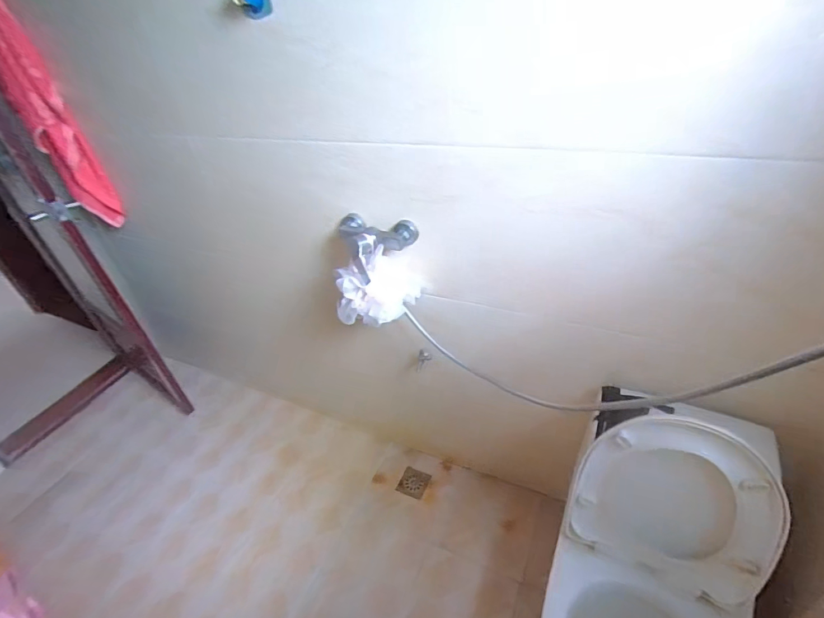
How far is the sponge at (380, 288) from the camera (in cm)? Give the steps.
Edges: (335, 284), (424, 284)
Actual span ≈ 21.9 cm
Span in the image = 424 − 335 = 89 px
Focal length ≈ 430 px
Distance from the camera = focal length × actual span / span in the image = 430 × 21.9 / 89 = 105.8 cm
